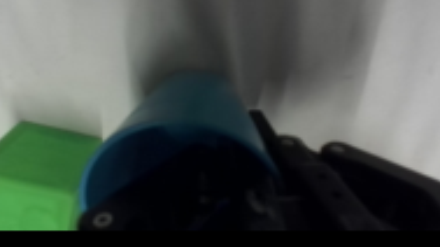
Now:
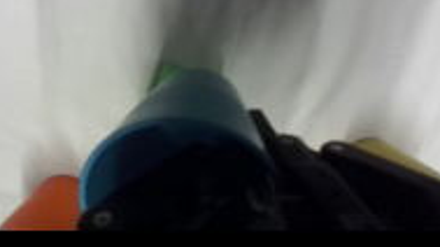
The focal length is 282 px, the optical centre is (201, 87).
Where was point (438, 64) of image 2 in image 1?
[413, 82]
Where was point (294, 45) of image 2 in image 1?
hidden
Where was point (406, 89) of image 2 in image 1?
[368, 121]
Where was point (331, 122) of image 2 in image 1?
hidden
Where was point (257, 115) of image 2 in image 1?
on the gripper
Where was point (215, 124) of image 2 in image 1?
on the gripper
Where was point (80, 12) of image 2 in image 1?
out of view
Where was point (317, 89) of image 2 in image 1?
hidden
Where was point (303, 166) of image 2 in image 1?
on the gripper
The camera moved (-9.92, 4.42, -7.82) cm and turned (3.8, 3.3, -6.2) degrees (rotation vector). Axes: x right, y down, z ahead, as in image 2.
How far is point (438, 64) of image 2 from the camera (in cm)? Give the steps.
In image 1: (413, 82)
Lens distortion: small
With the camera's turn undone = (413, 82) rotated by (-3.8, -3.3, 6.2) degrees = (388, 122)
Shift in y = 122 − 64 = 58 px
Pixels from centre = 122 − 87 = 35 px
Depth = (focal length × move down − pixels from centre × move ahead) / shift = (282 × 4.42 − 35 × (-7.82)) / 58 = (1246.44 − (-273.7)) / 58 = 1520.14 / 58 = 26.2 cm
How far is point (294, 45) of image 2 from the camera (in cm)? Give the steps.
In image 1: hidden, so can't triangulate
Depth by eye ≈ 25.2 cm
